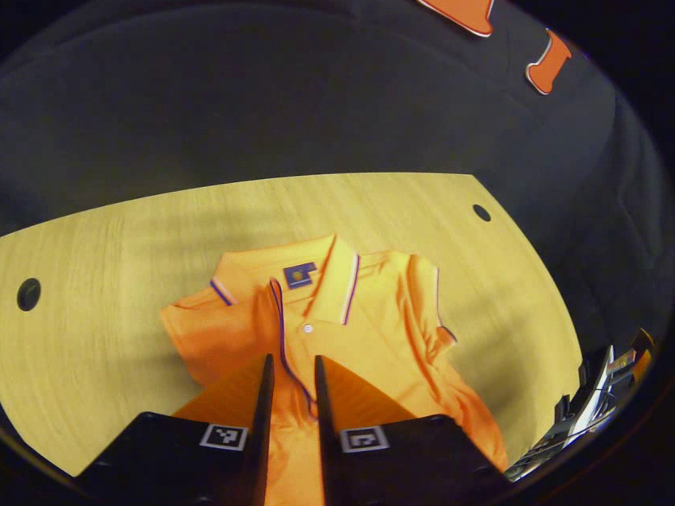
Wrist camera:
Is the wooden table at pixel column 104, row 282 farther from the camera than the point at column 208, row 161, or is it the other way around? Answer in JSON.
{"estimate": "point at column 208, row 161"}

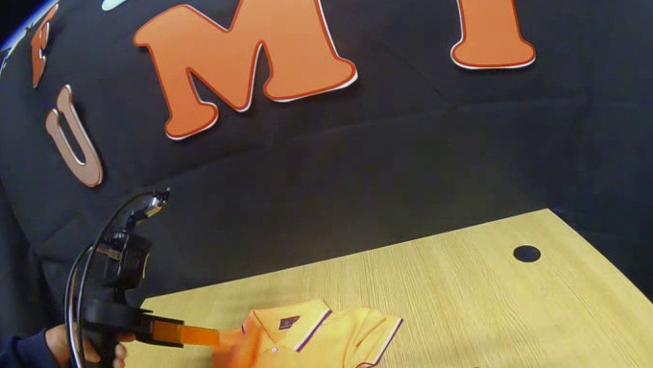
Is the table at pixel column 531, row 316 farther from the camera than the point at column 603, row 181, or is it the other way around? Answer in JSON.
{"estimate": "point at column 603, row 181"}

